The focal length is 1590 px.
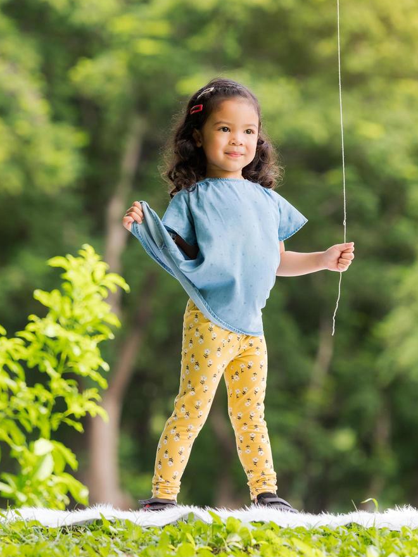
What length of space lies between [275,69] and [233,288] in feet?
40.3

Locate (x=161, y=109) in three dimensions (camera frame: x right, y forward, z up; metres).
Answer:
(-0.48, 16.26, 1.73)

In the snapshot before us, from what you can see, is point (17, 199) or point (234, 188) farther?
point (17, 199)

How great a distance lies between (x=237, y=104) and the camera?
14.6ft

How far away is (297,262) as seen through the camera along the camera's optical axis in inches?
188

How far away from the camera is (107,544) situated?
367 centimetres

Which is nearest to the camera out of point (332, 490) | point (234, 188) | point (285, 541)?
point (285, 541)

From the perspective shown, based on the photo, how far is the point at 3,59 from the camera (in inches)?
605

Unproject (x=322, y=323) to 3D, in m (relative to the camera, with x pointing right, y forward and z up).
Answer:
(1.24, 17.49, -0.50)

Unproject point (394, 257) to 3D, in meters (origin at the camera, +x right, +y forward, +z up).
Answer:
(1.95, 16.81, 0.22)

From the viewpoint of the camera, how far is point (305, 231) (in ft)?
54.4

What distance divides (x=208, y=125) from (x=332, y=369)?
1294 centimetres

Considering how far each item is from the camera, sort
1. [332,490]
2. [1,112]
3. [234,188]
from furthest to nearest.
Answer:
[332,490], [1,112], [234,188]

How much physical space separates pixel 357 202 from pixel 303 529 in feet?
39.6

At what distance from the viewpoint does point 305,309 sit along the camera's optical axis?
1772cm

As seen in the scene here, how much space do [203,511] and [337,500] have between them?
45.9 feet

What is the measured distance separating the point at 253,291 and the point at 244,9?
1152 centimetres

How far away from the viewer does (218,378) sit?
441cm

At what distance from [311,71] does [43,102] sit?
3.22m

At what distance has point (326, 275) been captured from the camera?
55.9 ft

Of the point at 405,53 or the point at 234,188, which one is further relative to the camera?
the point at 405,53

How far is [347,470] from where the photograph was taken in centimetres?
1773

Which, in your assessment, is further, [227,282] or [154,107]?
[154,107]
